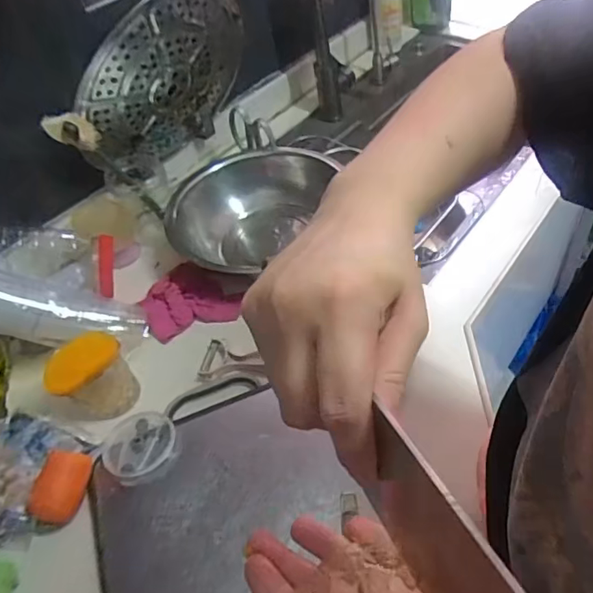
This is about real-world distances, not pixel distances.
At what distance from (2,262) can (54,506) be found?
372mm

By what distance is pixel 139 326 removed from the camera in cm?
77.7

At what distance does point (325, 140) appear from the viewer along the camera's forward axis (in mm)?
1097

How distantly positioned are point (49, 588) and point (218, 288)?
0.423 meters

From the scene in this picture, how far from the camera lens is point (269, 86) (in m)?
1.140

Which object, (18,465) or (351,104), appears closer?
(18,465)

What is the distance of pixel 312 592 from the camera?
25.5cm

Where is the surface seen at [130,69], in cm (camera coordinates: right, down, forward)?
(-20.7, -29.9, 77.6)

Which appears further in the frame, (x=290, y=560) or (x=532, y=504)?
(x=532, y=504)

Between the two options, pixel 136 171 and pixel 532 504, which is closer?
pixel 532 504

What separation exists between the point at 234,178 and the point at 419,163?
25.13 inches

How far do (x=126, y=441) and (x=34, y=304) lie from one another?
0.212 meters

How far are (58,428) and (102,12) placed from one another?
648 millimetres

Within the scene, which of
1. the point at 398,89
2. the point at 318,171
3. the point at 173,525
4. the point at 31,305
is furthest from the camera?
the point at 398,89

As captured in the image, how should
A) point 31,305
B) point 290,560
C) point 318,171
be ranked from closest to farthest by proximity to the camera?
point 290,560 < point 31,305 < point 318,171

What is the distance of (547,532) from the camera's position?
319mm

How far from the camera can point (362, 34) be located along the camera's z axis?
1.298 metres

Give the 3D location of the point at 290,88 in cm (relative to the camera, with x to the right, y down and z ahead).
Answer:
(0.2, -43.7, 115.8)

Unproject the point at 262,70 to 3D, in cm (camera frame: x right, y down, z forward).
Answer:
(-5.4, -46.7, 115.4)

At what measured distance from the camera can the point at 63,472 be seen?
615 mm

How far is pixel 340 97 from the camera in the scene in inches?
44.27

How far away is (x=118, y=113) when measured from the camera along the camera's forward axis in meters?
0.818

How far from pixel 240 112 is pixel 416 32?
70.2 cm
